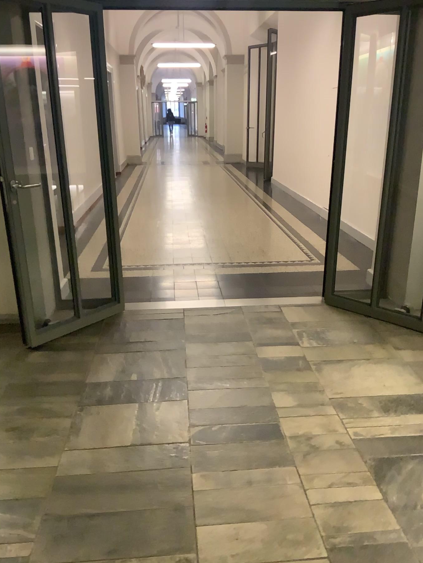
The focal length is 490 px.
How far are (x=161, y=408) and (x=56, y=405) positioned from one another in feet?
1.82

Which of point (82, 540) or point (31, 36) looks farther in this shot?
point (31, 36)

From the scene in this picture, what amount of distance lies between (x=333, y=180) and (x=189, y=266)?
1716mm

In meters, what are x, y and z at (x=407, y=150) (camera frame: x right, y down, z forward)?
(1.43, -0.96, 3.60)

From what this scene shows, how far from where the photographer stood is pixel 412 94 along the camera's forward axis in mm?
3465

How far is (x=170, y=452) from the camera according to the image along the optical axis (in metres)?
2.26

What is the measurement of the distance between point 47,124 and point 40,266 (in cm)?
101

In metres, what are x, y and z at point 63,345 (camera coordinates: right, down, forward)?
(-0.97, 0.42, 3.26)

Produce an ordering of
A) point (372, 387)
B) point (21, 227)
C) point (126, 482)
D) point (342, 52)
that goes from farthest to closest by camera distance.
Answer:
point (342, 52), point (21, 227), point (372, 387), point (126, 482)

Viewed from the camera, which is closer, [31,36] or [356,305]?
[31,36]

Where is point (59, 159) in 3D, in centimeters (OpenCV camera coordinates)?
(-112, -90, 365)

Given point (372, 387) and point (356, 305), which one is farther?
point (356, 305)

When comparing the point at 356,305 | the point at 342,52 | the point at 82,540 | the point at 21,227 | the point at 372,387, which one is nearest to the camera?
the point at 82,540

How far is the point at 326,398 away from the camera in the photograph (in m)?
2.66

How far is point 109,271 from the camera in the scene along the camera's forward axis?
3648 millimetres

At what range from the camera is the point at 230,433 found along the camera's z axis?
2.39 meters

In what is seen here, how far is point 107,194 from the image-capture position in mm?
3564

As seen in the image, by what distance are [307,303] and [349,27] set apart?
199 cm

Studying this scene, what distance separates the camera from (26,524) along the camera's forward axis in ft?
6.15

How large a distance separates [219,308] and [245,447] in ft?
5.47

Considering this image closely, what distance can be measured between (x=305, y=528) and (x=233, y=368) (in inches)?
48.5

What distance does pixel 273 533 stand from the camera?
1.81 meters

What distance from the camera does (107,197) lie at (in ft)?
11.7
